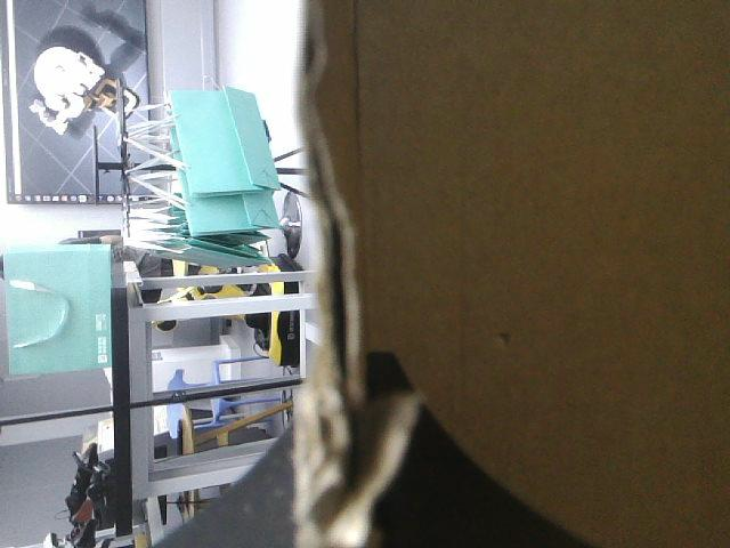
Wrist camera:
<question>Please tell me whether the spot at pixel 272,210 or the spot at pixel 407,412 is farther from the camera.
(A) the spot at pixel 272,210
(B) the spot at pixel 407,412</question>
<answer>A</answer>
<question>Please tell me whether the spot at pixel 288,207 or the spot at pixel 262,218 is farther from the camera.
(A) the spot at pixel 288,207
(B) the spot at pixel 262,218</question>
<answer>A</answer>
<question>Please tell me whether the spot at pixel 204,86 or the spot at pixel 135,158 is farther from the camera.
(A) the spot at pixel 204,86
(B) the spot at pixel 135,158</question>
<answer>A</answer>
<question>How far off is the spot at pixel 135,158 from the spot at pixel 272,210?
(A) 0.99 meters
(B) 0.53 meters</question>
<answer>B</answer>
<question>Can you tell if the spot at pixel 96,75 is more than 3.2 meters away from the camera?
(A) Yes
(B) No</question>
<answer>A</answer>
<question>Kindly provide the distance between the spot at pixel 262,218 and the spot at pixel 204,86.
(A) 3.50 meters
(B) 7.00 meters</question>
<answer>A</answer>
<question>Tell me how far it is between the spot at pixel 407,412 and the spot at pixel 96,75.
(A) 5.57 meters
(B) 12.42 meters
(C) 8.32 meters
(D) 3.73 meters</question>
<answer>A</answer>
